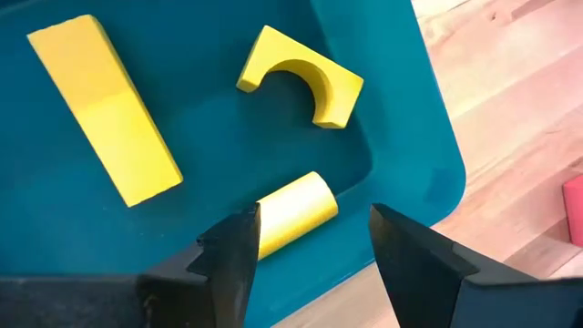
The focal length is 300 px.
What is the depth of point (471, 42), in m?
0.215
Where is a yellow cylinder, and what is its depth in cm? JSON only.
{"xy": [301, 206], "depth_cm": 16.3}
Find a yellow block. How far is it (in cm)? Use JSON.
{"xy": [71, 45], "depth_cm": 13.5}
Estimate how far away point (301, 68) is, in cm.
16.4
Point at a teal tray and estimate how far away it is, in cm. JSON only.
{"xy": [246, 141], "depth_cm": 17.8}
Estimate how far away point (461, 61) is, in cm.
21.5
